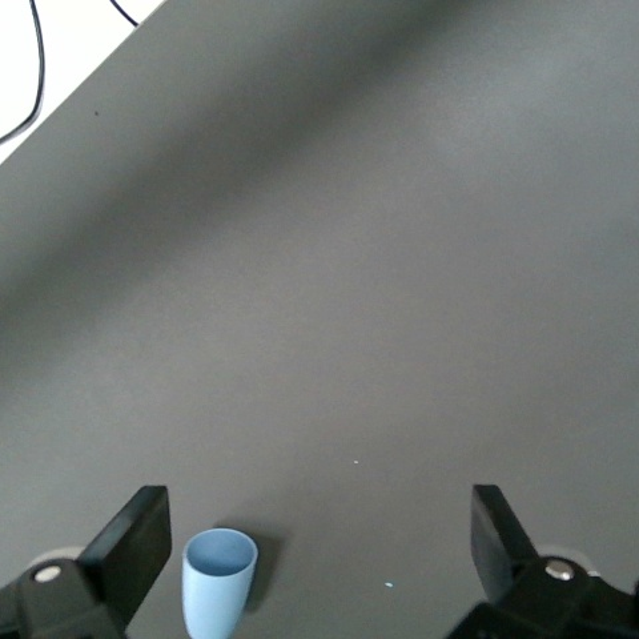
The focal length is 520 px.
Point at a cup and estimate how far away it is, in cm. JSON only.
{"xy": [218, 582], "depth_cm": 52.7}
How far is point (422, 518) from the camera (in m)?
0.579
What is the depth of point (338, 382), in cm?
56.1
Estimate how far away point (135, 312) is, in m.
0.567
